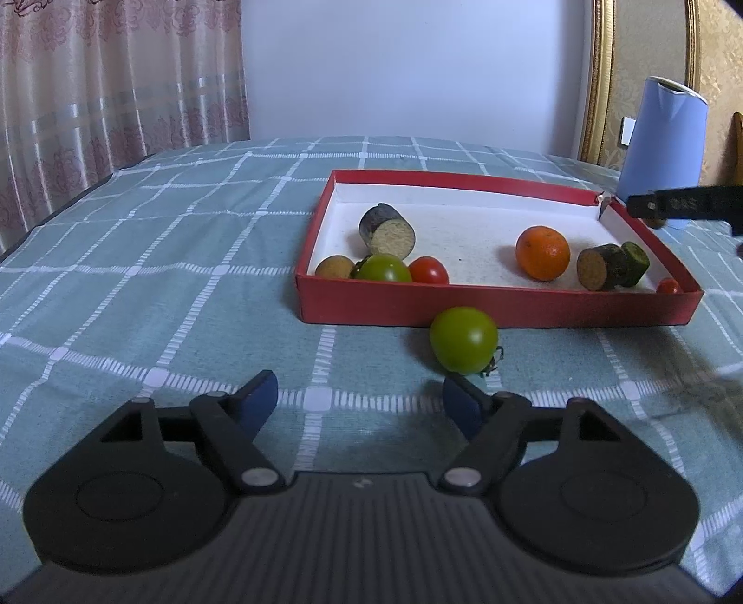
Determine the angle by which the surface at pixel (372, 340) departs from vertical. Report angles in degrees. 90
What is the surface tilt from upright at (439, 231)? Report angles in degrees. 89
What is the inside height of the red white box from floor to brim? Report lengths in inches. 1.1
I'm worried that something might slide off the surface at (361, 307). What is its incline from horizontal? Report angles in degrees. 87
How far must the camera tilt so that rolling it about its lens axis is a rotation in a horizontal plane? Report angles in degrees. 51
